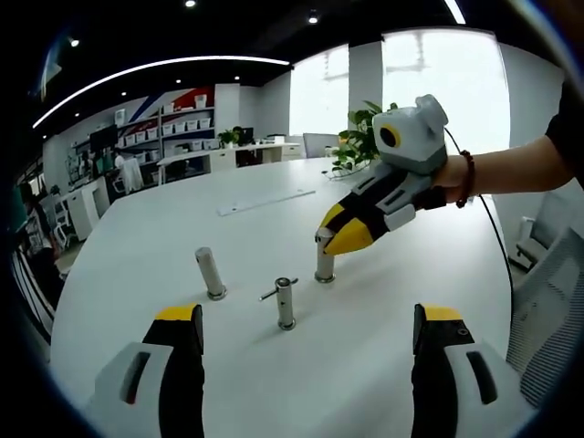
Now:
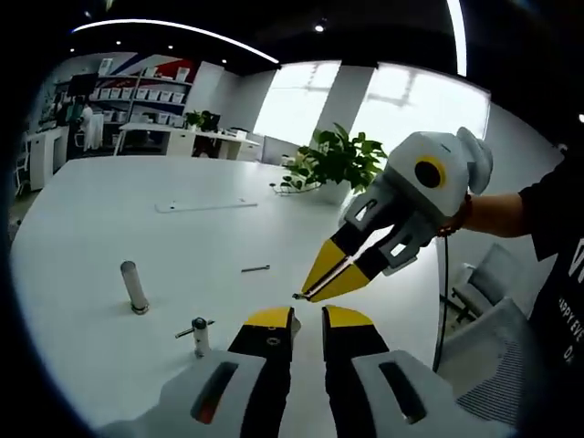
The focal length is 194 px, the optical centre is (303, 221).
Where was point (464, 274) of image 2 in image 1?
[524, 228]
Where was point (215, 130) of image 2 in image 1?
[253, 142]
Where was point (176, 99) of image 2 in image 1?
[204, 124]
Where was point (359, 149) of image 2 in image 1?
hidden
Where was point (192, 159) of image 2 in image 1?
[239, 169]
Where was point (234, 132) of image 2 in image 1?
[272, 139]
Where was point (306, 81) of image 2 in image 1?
[322, 73]
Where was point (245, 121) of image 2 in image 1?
[278, 126]
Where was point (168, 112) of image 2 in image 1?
[200, 138]
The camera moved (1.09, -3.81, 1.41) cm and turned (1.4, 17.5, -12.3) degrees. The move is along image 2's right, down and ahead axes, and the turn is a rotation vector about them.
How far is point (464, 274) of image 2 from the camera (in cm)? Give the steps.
In image 1: (524, 228)
Lens distortion: too large to triangulate
Depth ≈ 127.7 cm
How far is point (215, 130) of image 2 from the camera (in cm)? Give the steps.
In image 1: (253, 142)
Lens distortion: too large to triangulate
Depth ≈ 311.7 cm
